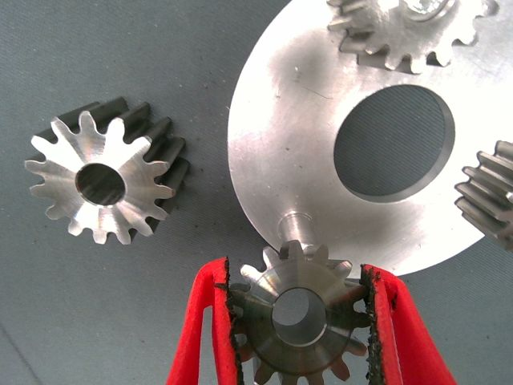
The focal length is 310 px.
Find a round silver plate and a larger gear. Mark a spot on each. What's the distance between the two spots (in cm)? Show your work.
Round silver plate: pixel (300, 86), depth ≈ 11.1 cm
Larger gear: pixel (296, 350), depth ≈ 8.5 cm
Difference in the image plane ≈ 8.1 cm
Depth difference = 11.1 - 8.5 = 2.6 cm
Total distance = √(difference in the image plane² + depth difference²) = √(8.1² + 2.6²) = 8.5 cm
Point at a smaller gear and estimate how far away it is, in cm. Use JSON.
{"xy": [485, 204], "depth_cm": 12.5}
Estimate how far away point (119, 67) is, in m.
0.119
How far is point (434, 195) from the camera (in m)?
0.144
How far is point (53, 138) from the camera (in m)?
0.102
